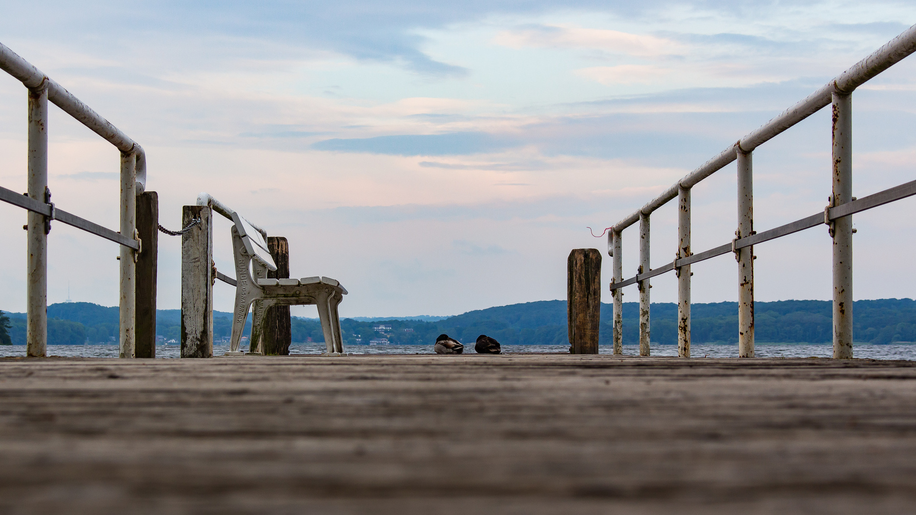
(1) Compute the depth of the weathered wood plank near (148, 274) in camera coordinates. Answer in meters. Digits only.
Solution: 4.5
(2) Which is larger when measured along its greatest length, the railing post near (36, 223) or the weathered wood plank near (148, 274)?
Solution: railing post
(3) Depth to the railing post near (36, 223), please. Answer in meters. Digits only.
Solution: 4.0
